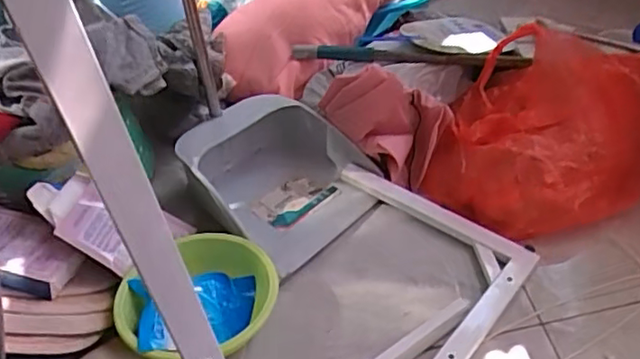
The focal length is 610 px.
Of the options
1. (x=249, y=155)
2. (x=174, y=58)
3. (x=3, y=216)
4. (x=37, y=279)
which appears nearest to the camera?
(x=37, y=279)

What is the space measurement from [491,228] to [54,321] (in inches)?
22.68

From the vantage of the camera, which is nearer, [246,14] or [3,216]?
[3,216]

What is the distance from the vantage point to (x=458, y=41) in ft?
3.45

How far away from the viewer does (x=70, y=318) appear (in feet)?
2.51

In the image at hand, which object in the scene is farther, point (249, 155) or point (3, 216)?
point (249, 155)

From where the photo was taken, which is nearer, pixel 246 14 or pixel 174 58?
pixel 174 58

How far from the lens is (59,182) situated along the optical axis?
0.84m

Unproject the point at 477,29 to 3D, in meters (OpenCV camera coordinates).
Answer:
(0.276, -0.265, 1.050)

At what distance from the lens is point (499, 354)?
736mm

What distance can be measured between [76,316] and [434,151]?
533 mm

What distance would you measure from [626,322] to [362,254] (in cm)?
35.8

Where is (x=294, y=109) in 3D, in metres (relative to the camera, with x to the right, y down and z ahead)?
(-0.041, -0.112, 0.974)

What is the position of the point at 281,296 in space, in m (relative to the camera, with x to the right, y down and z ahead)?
(-0.051, 0.157, 0.821)

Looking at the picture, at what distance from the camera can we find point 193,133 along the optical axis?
3.011 feet

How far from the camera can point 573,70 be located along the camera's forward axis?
0.87 metres

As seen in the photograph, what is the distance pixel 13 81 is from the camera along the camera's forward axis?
800 millimetres

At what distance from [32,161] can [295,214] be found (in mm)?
362

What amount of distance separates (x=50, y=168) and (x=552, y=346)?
688 mm

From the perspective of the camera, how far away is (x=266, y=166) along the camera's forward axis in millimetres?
1045

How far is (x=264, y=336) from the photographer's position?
2.581 ft

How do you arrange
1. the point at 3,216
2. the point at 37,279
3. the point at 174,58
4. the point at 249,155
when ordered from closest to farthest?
the point at 37,279 → the point at 3,216 → the point at 174,58 → the point at 249,155

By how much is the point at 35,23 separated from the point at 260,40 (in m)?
0.84
